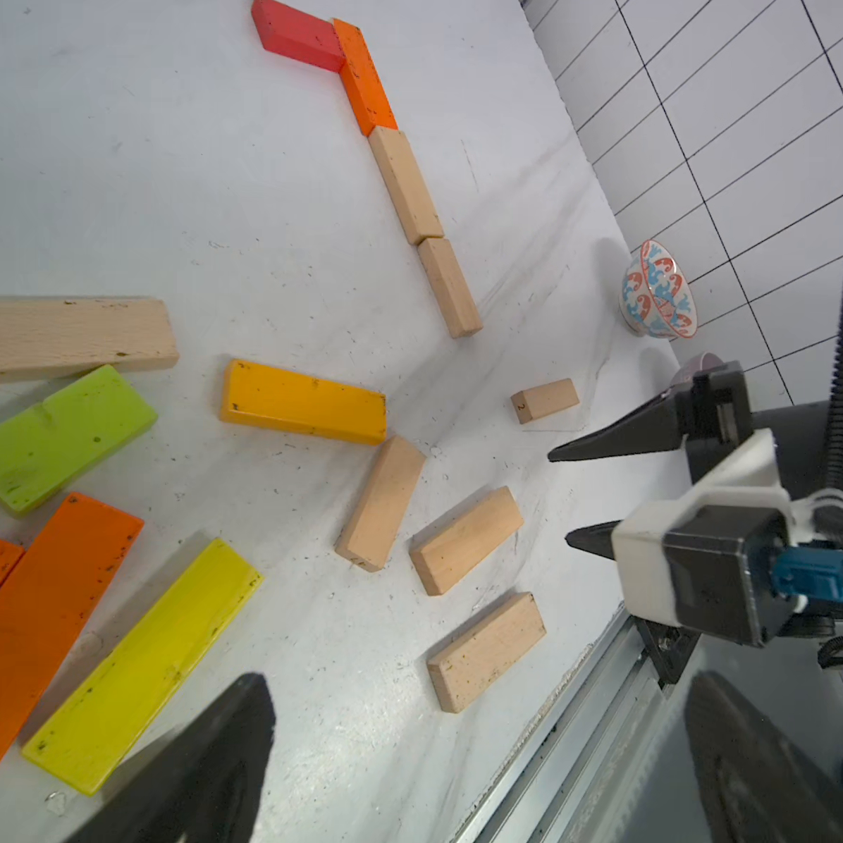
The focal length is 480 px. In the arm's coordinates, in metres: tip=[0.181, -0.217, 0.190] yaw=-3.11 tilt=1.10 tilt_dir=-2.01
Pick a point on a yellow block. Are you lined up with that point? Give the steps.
Yellow block: pixel (84, 741)
Where the gripper would land if it went straight down: (215, 681)
Offset right in the picture ≈ -0.045 m
Offset up in the picture ≈ -0.017 m
Picture right, in the arm's axes = (cos(yaw), sin(yaw)) = (cos(-3.11), sin(-3.11)) = (-1.000, -0.032)
Picture up, in the arm's axes = (-sin(yaw), cos(yaw)) = (0.032, -1.000)
Move = offset right × picture right + offset up × picture up = -0.045 × (-1.000, -0.032) + (-0.017) × (0.032, -1.000) = (0.044, 0.018) m
New position = tip + move = (0.181, -0.217) + (0.044, 0.018) = (0.225, -0.199) m
Distance to move = √(0.044² + 0.018²) = 0.048 m
Lined up (within 0.02 m)? 0.048 ≥ 0.02, so no
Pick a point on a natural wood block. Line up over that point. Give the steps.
Natural wood block: pixel (488, 650)
Where the gripper would land if it went straight down: (215, 681)
Offset right in the picture ≈ 0.152 m
Offset up in the picture ≈ 0.014 m
Picture right, in the arm's axes = (cos(yaw), sin(yaw)) = (cos(-3.11), sin(-3.11)) = (-1.000, -0.032)
Picture up, in the arm's axes = (-sin(yaw), cos(yaw)) = (0.032, -1.000)
Move = offset right × picture right + offset up × picture up = 0.152 × (-1.000, -0.032) + 0.014 × (0.032, -1.000) = (-0.152, -0.019) m
New position = tip + move = (0.181, -0.217) + (-0.152, -0.019) = (0.029, -0.236) m
Distance to move = √((-0.152)² + (-0.019)²) = 0.153 m
Already lined up (within 0.02 m)? 0.153 ≥ 0.02, so no
